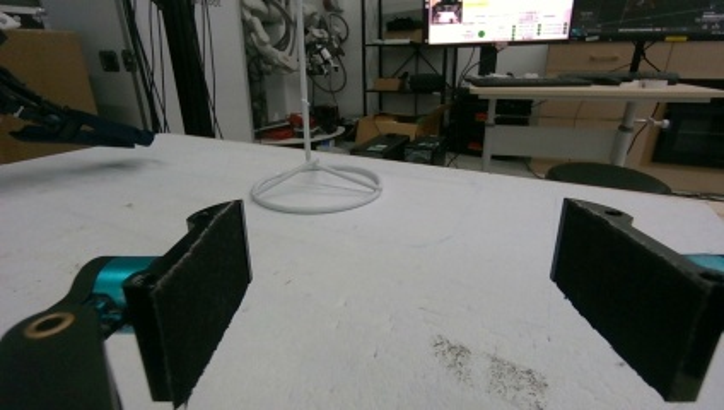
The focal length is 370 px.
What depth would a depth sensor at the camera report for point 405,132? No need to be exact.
9 ft
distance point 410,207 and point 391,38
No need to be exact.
10 ft
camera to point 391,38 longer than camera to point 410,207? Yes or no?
yes
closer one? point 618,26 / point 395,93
point 618,26
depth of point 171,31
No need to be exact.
4 ft
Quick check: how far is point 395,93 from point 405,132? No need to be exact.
2 ft
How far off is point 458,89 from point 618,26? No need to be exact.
5 ft
